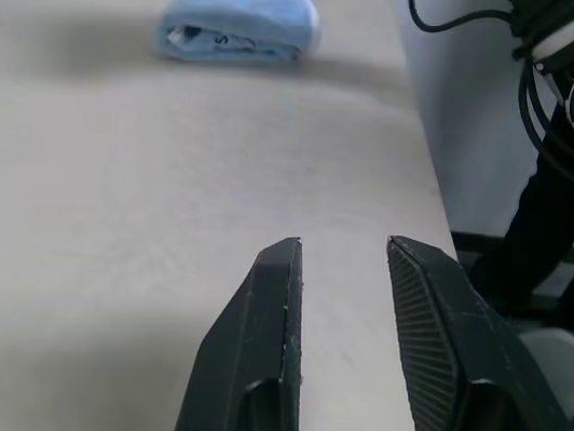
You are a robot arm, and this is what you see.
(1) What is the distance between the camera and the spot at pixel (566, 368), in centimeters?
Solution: 36.5 centimeters
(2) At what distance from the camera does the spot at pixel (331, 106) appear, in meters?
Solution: 0.377 meters
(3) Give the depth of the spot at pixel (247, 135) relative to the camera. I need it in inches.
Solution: 13.3 inches
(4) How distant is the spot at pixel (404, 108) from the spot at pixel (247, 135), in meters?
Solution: 0.150 meters
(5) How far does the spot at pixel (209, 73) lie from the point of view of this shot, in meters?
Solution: 0.413 meters
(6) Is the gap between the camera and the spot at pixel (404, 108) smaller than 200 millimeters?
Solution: nope
